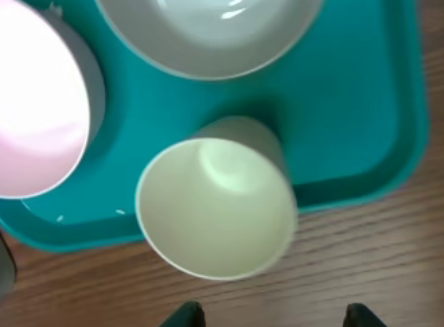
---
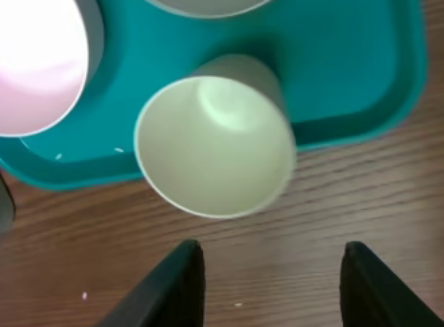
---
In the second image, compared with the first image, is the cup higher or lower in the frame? higher
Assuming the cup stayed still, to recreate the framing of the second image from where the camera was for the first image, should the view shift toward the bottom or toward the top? toward the bottom
